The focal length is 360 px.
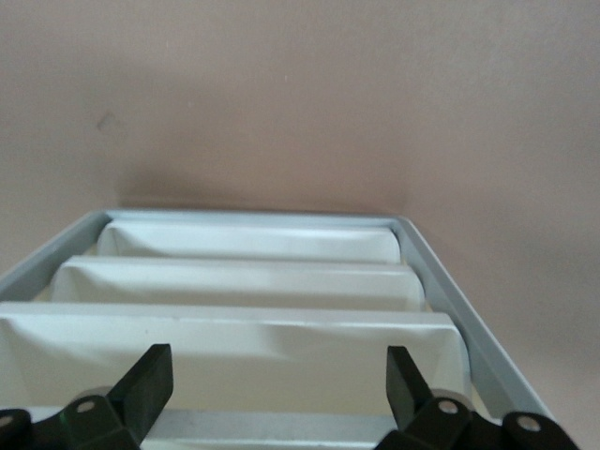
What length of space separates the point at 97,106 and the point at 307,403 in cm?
27.7

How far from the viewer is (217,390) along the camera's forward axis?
8.17 inches

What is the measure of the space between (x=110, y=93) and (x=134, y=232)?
0.12 m

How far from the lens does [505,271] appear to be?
0.35 metres

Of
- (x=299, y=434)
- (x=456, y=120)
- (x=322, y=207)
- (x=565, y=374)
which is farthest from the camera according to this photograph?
(x=565, y=374)

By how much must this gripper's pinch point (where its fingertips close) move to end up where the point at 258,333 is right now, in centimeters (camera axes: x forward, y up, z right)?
(2.8, 0.7, -1.3)

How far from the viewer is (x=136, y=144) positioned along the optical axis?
0.31m

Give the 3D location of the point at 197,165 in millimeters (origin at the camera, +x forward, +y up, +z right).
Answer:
(315, 55, -91)

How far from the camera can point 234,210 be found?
33.2 cm

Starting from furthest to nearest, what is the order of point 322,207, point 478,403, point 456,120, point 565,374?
point 565,374 > point 322,207 > point 456,120 > point 478,403

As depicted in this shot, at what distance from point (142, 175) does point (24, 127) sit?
0.10m

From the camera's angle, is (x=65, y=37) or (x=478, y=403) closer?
(x=478, y=403)

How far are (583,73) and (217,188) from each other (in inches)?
12.10

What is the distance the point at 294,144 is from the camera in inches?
12.02

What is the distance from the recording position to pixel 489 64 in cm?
27.6

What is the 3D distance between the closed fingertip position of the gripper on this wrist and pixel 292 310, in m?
0.04

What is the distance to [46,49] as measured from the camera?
276mm

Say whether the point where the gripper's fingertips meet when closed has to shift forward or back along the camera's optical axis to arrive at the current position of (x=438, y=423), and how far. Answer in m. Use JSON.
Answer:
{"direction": "back", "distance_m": 0.065}

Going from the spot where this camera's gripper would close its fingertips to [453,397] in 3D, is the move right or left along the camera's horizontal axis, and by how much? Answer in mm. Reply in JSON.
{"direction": "right", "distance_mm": 83}

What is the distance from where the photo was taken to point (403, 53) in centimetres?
27.4

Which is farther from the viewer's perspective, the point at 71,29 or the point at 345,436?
the point at 71,29

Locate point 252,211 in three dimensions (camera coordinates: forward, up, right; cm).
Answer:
(33.2, 1.6, -4.6)

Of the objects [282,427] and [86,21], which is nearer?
[282,427]

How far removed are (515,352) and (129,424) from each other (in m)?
0.41

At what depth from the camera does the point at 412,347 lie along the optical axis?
7.75 inches

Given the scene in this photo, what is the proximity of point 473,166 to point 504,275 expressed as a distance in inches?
4.76

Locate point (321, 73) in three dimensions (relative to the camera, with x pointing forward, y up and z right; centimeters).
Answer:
(28.1, 12.0, 1.4)
